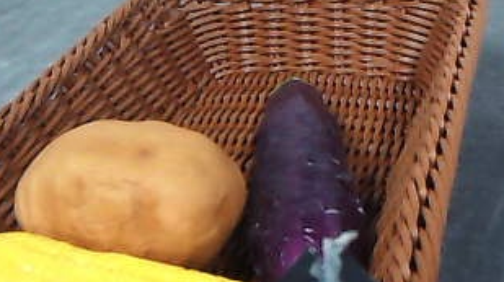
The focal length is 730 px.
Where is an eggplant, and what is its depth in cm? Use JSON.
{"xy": [305, 202], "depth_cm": 25.7}
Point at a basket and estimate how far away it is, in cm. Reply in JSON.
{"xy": [193, 52], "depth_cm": 42.5}
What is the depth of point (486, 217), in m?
0.324
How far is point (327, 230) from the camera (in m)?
0.247
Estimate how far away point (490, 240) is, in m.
0.312
